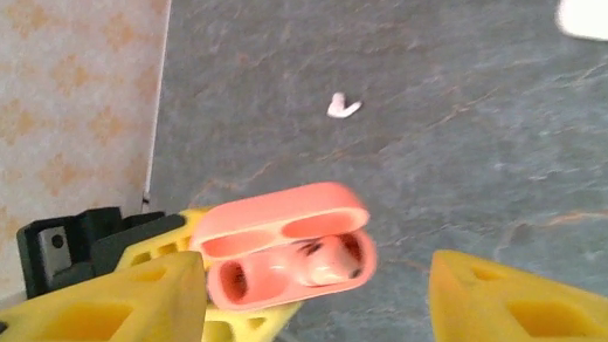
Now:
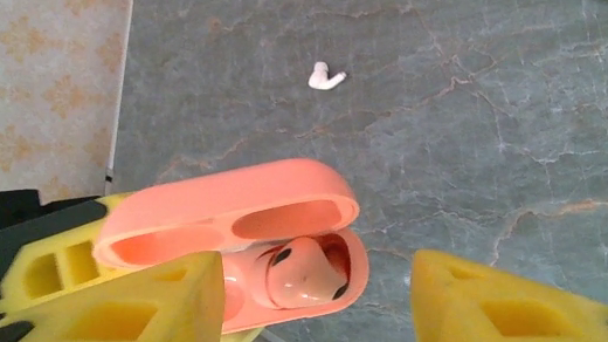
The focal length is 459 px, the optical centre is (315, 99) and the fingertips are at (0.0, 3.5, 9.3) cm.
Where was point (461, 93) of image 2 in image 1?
[461, 119]
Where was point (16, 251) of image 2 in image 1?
[123, 250]
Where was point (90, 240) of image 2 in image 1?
[175, 242]
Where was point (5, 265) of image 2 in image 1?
[115, 260]
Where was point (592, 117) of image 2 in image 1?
[574, 139]
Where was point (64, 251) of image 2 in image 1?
[157, 250]
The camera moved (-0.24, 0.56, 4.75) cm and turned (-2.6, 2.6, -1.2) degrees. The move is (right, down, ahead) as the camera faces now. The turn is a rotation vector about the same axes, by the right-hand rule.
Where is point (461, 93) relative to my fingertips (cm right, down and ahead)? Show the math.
Match in image 1: (461, 119)
Lens distortion: small
Corrected for the turn = (461, 119) rotated by (2.6, -2.6, 1.2) degrees = (438, 101)
Disparity in x = 438 - 461 = -23 px
Pixels from centre = 438 - 315 = 123 px
Depth = (focal length * move right - pixels from centre * move ahead) / disparity = (459 * (-0.24) - 123 * 4.75) / (-23) = (-110.16 - 584.25) / (-23) = -694.41 / (-23) = 30.2 cm
Right of the camera = (x - centre x) * depth / focal length = (461 - 315) * 30.2 / 459 = 9.6 cm
Down from the camera = (y - centre y) * depth / focal length = (93 - 99) * 30.2 / 459 = -0.4 cm
From the fingertips = (right, down, depth) - fingertips = (9.6, -0.4, 30.2) - (0.0, 3.5, 9.3) = (9.6, -3.9, 20.9) cm
Between the fingers? no
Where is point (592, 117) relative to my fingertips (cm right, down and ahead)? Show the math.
Match in image 1: (574, 139)
Lens distortion: small
Corrected for the turn = (574, 139) rotated by (2.6, -2.6, 1.2) degrees = (546, 122)
Disparity in x = 546 - 592 = -46 px
Pixels from centre = 546 - 315 = 231 px
Depth = (focal length * move right - pixels from centre * move ahead) / disparity = (459 * (-0.24) - 231 * 4.75) / (-46) = (-110.16 - 1097.25) / (-46) = -1207.41 / (-46) = 26.2 cm
Right of the camera = (x - centre x) * depth / focal length = (592 - 315) * 26.2 / 459 = 15.8 cm
Down from the camera = (y - centre y) * depth / focal length = (117 - 99) * 26.2 / 459 = 1.0 cm
From the fingertips = (right, down, depth) - fingertips = (15.8, 1.0, 26.2) - (0.0, 3.5, 9.3) = (15.8, -2.5, 16.9) cm
Between the fingers? no
